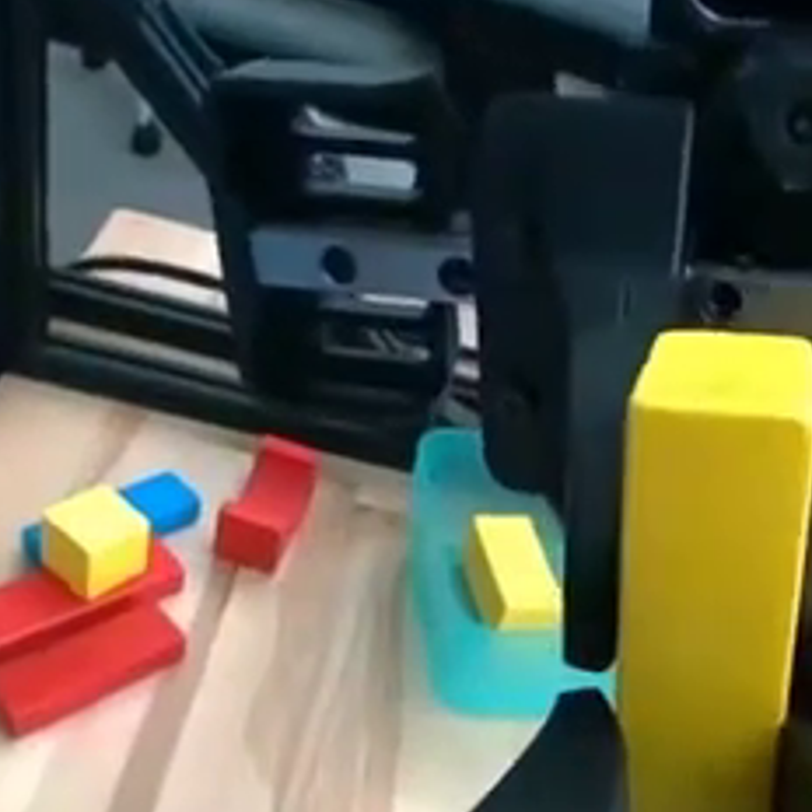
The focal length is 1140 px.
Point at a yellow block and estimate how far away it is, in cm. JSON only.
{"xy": [722, 442], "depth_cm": 8.9}
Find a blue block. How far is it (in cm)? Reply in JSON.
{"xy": [162, 495], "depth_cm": 51.6}
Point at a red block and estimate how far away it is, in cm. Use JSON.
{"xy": [43, 684], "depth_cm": 43.8}
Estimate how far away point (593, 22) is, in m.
0.78
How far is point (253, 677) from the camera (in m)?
0.48
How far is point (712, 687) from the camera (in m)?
0.10
